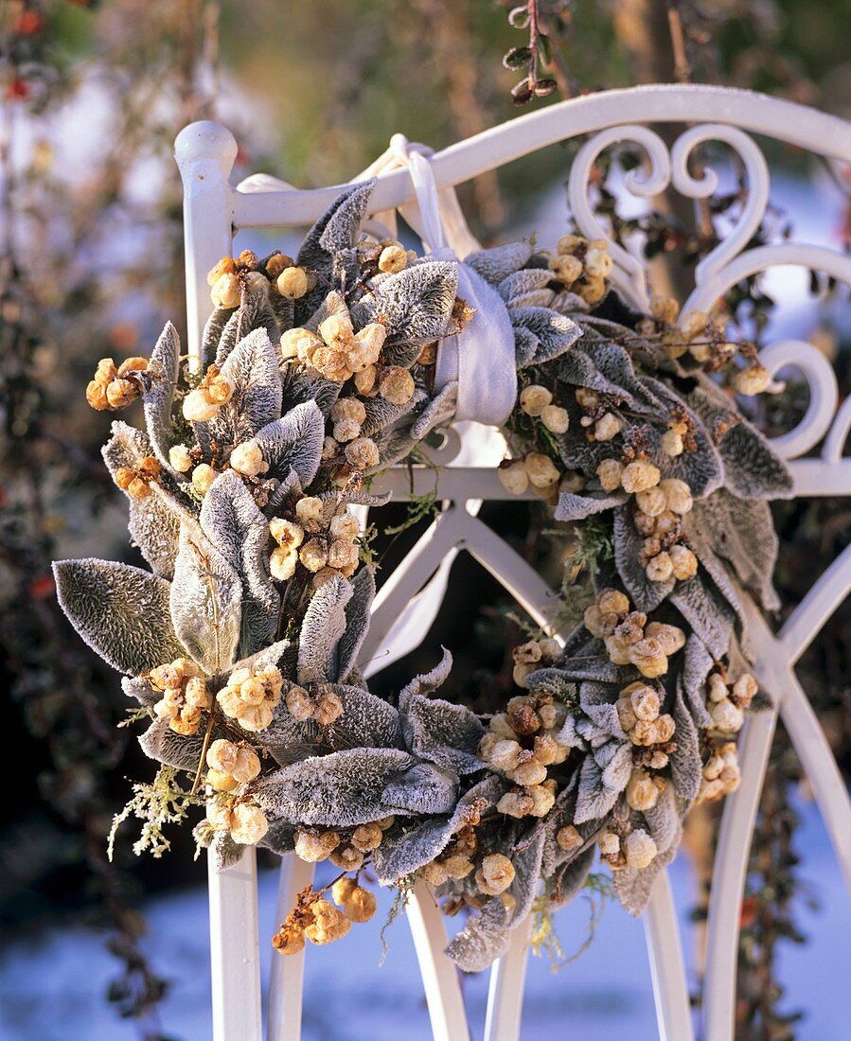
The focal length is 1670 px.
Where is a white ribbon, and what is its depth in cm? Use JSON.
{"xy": [490, 313], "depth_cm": 77.8}
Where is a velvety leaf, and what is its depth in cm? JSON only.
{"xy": [242, 555], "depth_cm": 73.1}
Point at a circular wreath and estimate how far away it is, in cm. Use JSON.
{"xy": [311, 576], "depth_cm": 75.0}
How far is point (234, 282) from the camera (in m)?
0.757
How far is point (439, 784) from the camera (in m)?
0.758
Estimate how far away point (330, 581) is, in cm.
73.1
